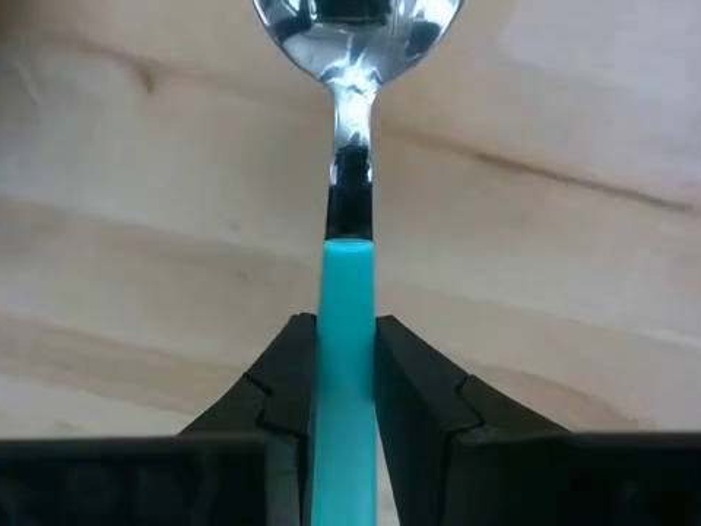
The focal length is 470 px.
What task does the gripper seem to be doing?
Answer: It seems to be picking up or holding a spoon by its handle.
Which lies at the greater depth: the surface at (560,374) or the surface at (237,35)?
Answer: surface at (560,374)
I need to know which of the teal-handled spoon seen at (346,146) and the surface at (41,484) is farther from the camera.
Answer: teal-handled spoon seen at (346,146)
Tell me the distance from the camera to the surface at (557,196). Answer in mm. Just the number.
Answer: 131
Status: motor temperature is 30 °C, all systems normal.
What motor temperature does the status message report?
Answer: The motor temperature is 30 °C.
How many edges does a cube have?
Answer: A cube has 12 edges.
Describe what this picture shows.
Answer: A shiny metal spoon with a teal handle sits between two black gripper fingers, with a pale wooden surface behind it.
